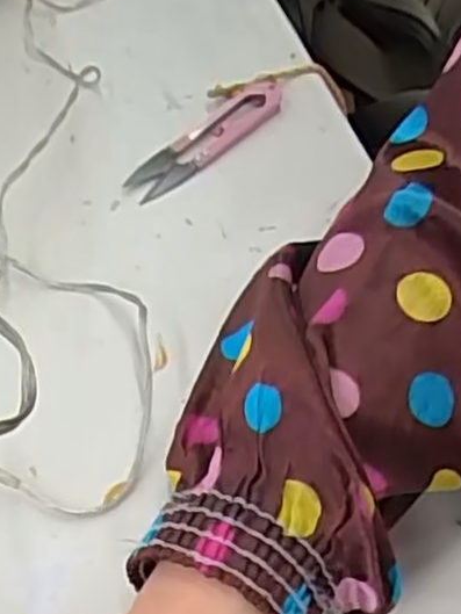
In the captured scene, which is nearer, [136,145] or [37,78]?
[136,145]

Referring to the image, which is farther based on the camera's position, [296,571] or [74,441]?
[74,441]

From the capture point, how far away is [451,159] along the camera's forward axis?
300 millimetres

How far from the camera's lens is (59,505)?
29.3 cm

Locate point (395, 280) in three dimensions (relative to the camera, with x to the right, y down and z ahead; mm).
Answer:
(52, -7, 278)

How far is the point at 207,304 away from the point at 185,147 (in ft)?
0.35

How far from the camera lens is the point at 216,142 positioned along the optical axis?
0.45 metres

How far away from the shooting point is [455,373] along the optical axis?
0.27 m

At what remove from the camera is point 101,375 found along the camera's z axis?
1.129 ft

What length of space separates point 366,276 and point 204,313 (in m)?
0.10

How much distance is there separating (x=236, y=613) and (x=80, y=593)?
80mm

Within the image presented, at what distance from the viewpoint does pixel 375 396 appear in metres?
0.26

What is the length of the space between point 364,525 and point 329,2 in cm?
78.2

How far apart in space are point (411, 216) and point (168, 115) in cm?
22.5

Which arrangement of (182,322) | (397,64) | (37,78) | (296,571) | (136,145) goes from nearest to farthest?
1. (296,571)
2. (182,322)
3. (136,145)
4. (37,78)
5. (397,64)

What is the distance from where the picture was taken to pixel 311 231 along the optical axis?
0.41 m

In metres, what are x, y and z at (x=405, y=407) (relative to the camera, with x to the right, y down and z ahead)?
(0.054, 0.032, 0.262)

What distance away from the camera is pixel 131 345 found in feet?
1.16

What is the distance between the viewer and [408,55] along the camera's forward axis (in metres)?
0.84

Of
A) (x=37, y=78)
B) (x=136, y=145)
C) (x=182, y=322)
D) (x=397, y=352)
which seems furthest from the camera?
(x=37, y=78)

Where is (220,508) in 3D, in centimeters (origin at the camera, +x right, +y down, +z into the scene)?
(-0.3, 5.6, 22.8)

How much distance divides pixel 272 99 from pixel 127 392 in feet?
0.66
